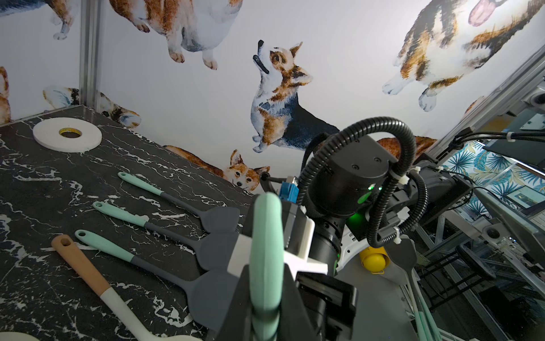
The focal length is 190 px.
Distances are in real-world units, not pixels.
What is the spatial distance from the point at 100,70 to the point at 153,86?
0.160 m

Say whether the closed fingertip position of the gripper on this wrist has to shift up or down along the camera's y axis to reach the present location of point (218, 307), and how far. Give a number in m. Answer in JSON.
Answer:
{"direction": "down", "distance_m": 0.204}

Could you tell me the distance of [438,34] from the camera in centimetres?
45.0

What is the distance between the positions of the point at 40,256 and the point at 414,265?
0.972m

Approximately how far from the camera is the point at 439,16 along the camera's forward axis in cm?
43.6

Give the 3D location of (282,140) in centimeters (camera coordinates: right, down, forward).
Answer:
(5.1, -8.0, 63.5)

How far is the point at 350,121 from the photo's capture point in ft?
1.892

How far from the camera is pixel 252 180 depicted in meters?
0.717

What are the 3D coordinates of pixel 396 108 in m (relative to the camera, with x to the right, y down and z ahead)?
(0.366, -0.154, 0.536)

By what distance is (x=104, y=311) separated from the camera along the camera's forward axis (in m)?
0.295

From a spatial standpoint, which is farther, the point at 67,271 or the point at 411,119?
the point at 411,119

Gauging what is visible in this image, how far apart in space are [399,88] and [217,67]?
50.7 centimetres

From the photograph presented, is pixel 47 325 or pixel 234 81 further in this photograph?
pixel 234 81

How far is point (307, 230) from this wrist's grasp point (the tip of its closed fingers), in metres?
0.053

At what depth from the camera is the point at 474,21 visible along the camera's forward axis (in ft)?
1.423

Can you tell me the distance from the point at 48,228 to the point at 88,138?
9.63 inches

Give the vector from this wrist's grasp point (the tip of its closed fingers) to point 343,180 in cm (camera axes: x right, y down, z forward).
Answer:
(6.3, -4.0, 6.2)

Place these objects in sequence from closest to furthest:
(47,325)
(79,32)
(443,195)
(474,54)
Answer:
(47,325), (443,195), (474,54), (79,32)

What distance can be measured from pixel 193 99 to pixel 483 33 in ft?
2.482

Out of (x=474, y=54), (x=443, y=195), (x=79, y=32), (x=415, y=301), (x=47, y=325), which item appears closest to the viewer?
(x=47, y=325)

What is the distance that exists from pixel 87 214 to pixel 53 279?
0.385ft

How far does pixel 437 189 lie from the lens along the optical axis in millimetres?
319

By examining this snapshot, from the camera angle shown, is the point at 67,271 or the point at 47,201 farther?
the point at 47,201

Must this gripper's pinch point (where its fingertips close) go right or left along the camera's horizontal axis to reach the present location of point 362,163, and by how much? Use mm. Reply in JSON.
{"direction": "right", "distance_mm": 82}

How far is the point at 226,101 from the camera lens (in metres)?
0.592

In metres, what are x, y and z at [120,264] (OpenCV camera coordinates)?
(-0.265, 0.168, 0.346)

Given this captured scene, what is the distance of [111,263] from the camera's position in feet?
1.123
